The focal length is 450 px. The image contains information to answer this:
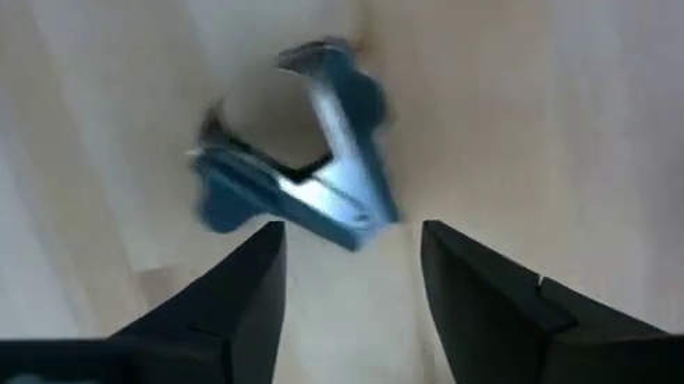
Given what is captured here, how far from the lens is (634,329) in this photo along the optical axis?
0.066 meters

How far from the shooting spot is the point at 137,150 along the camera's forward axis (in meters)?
0.129

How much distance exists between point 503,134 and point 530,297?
0.196 feet

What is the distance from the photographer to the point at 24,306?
0.147m

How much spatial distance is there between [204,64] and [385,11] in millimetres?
50

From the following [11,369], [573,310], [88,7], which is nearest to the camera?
[11,369]

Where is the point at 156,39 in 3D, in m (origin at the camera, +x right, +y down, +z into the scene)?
(-0.050, -0.041, 0.119)

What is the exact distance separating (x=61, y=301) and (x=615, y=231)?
170 mm

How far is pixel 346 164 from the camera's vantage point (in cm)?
10.6

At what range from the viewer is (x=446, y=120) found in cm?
12.2

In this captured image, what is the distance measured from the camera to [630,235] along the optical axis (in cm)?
13.0

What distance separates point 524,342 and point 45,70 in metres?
0.136

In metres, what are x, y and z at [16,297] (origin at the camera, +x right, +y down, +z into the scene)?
(-0.108, 0.035, 0.146)

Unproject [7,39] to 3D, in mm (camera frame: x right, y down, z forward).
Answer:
(-94, -43, 120)

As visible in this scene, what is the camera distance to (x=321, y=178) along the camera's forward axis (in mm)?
108

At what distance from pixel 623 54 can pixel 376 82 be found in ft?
0.205

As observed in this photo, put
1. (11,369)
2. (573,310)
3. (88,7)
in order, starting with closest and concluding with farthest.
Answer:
(11,369) < (573,310) < (88,7)

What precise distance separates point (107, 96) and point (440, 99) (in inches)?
3.65

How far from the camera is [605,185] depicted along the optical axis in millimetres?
126

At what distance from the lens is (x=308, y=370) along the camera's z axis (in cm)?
14.9

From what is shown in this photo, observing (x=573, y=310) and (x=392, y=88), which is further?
(x=392, y=88)

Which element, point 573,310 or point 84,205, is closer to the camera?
point 573,310
